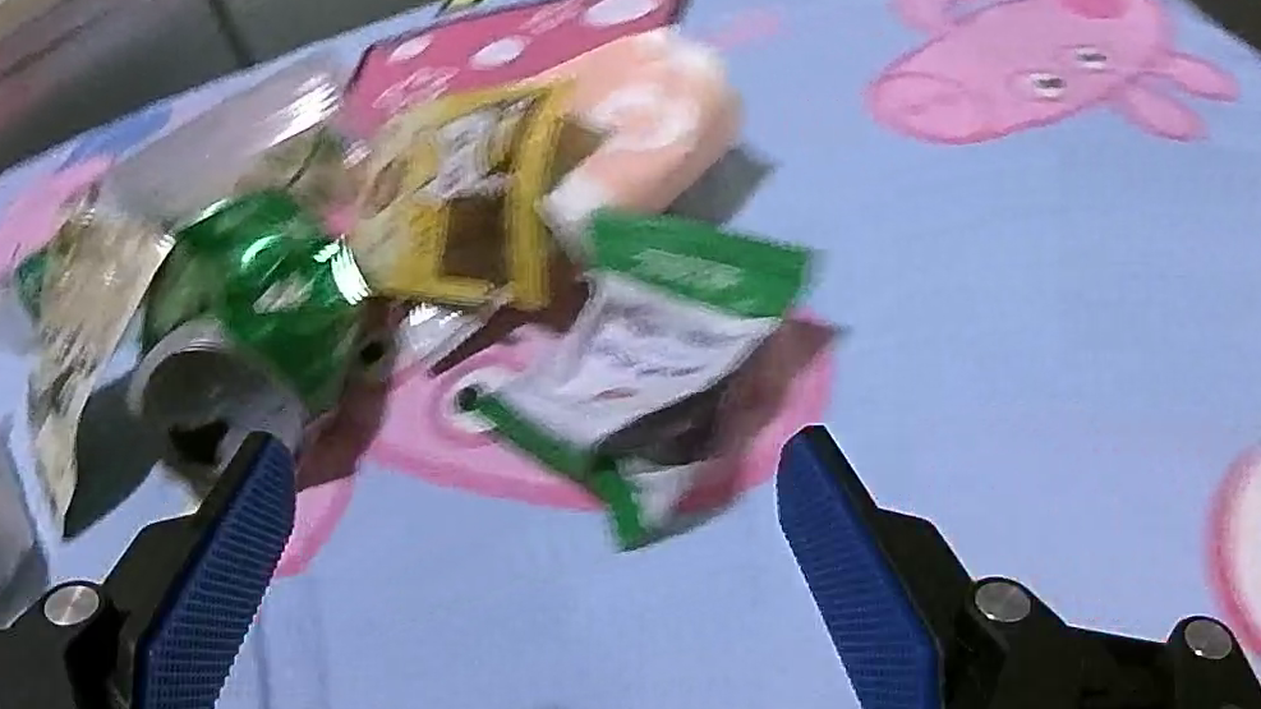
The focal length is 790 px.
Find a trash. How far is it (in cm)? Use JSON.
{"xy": [452, 295], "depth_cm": 25.6}
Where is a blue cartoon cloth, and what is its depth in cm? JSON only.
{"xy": [1101, 330], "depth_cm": 18.6}
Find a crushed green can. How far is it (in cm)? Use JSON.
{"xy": [257, 320], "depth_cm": 24.5}
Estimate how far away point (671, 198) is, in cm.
25.9
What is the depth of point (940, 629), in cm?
7.0
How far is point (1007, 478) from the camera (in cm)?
17.0
